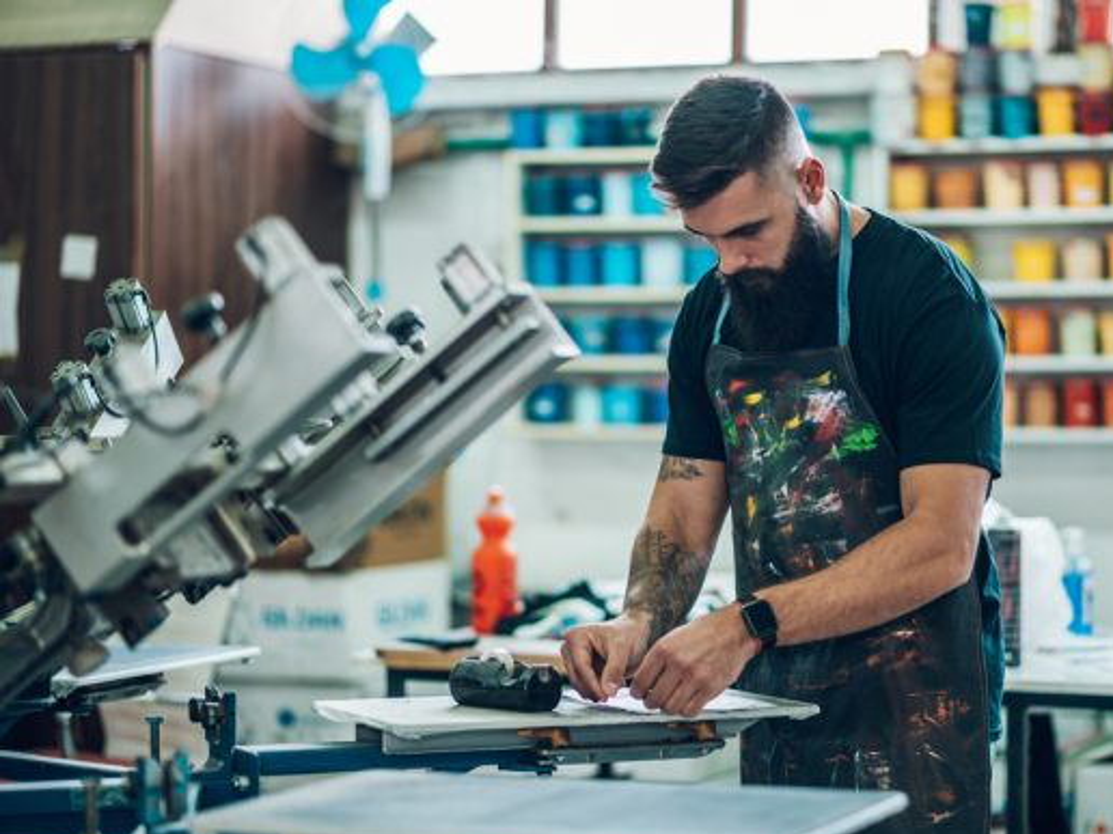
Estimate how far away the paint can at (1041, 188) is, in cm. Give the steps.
Opposite edges: (1043, 160), (1043, 210)
True size ~ 13.9 cm
Size in pixels = 210 - 160 = 50 px
Focal length ~ 1850 px
Distance = focal length * true size / size in pixels = 1850 * 13.9 / 50 = 514.3 cm
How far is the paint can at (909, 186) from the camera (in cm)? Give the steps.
Opposite edges: (908, 161), (908, 211)
True size ~ 14.3 cm
Size in pixels = 211 - 161 = 50 px
Distance = focal length * true size / size in pixels = 1850 * 14.3 / 50 = 529.1 cm
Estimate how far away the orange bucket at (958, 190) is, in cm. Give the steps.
Opposite edges: (932, 187), (978, 187)
True size ~ 13.0 cm
Size in pixels = 978 - 932 = 46 px
Distance = focal length * true size / size in pixels = 1850 * 13.0 / 46 = 522.8 cm
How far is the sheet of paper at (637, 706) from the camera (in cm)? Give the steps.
Opposite edges: (562, 698), (769, 705)
True size ~ 24.6 cm
Size in pixels = sqrt((769 - 562)**2 + (705 - 698)**2) = 207 px
Distance = focal length * true size / size in pixels = 1850 * 24.6 / 207 = 219.9 cm
